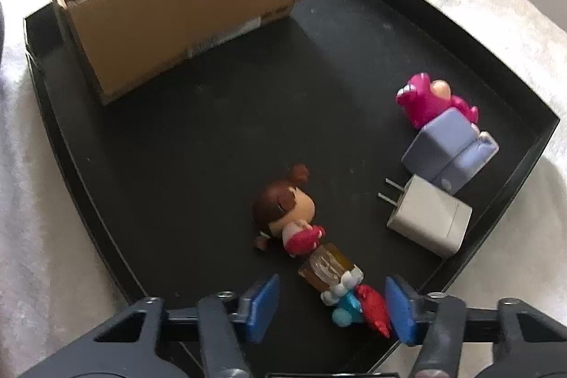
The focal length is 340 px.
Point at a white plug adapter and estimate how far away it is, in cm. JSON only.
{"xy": [430, 221], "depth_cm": 18.5}
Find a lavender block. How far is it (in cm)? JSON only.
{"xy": [448, 150], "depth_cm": 18.4}
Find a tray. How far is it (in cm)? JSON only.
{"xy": [186, 134], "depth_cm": 19.5}
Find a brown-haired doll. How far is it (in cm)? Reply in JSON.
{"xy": [284, 212], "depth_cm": 16.3}
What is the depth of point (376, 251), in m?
0.188
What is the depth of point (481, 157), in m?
0.186
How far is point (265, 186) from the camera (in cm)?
19.2
